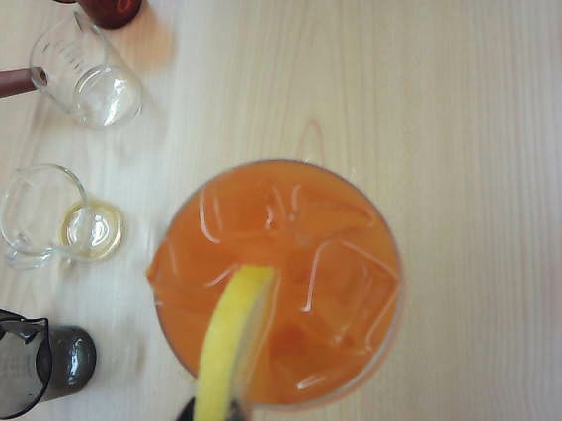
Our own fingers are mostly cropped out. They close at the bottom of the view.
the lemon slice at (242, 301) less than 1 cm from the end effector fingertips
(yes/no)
No
